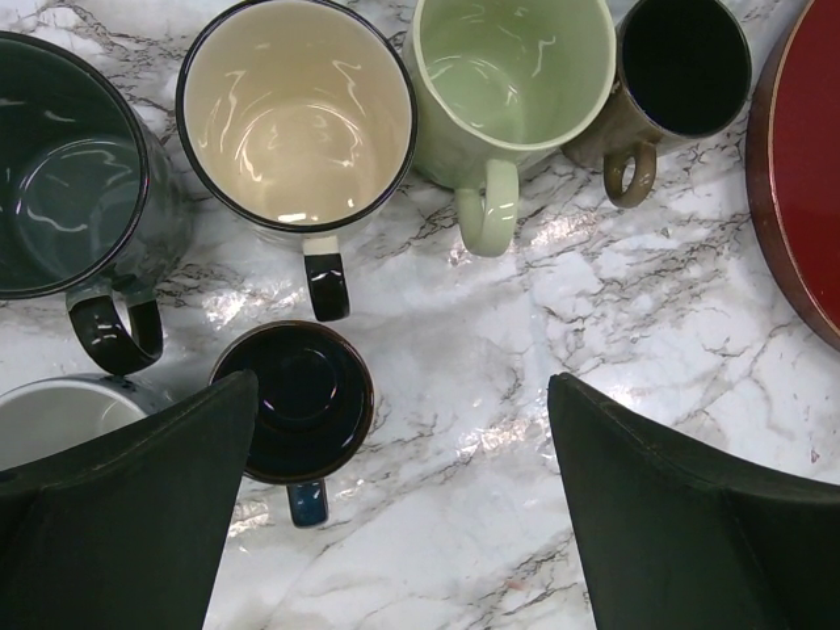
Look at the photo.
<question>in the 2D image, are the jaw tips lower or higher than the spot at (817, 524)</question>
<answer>Higher</answer>
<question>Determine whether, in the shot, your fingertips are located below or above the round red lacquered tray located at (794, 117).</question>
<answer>Below</answer>
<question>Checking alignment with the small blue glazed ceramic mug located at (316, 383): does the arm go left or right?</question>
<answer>Left</answer>
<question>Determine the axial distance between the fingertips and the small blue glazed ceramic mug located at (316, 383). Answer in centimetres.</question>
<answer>6.1cm</answer>
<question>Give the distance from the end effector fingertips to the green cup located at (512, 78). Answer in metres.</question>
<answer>0.218m</answer>
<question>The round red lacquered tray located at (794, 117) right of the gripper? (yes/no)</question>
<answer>Yes</answer>
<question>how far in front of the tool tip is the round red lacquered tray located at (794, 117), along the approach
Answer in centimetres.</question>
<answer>23.3cm</answer>
